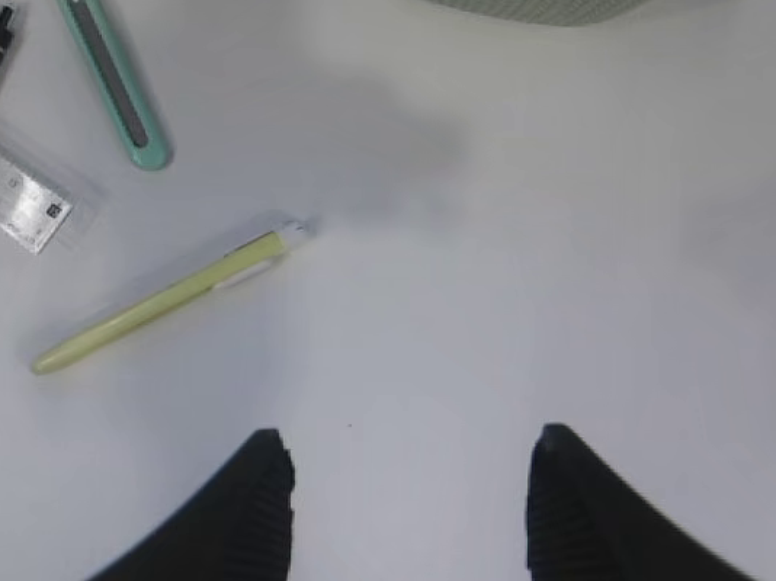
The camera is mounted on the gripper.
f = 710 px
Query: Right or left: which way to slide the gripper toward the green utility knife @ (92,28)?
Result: left
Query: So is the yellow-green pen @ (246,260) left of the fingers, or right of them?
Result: left
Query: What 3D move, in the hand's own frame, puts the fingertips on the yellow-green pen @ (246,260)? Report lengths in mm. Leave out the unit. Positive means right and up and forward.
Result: (-65, -38, 187)
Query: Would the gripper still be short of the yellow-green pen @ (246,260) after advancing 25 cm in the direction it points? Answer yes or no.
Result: no
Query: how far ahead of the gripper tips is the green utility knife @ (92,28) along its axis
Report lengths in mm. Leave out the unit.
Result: 227
